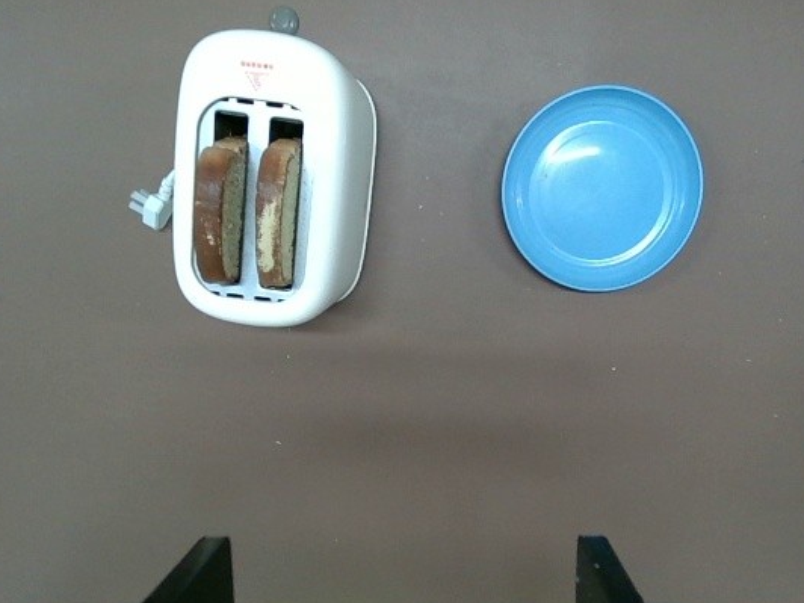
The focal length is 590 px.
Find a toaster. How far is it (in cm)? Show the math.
Pixel: (333, 185)
Edges: (263, 326), (283, 33)
Span in the image = √((283 - 263)² + (326 - 33)²) = 294 px
Real span ≈ 21.8 cm
Depth = focal length · real span / span in the image = 590 · 21.8 / 294 = 43.7 cm
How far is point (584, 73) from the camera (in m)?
0.57
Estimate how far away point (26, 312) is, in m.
0.63
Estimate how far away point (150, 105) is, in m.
0.58
